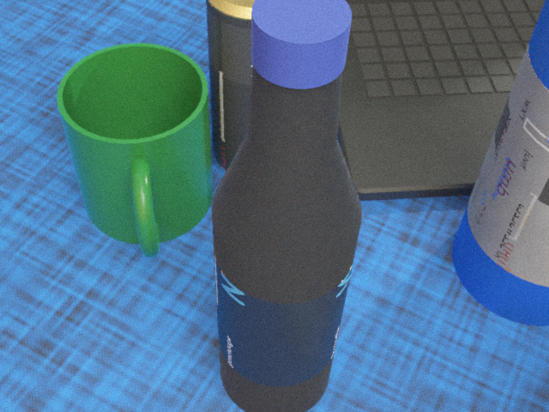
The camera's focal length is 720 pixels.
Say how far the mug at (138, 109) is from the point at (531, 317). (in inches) 10.7 inches
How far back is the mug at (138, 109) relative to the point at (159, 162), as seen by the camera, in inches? 2.9 inches
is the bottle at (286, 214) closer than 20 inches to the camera yes
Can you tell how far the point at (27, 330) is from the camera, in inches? 15.9 inches
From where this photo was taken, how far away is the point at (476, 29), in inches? 22.5 inches
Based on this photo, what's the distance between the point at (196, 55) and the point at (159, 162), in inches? 7.6 inches
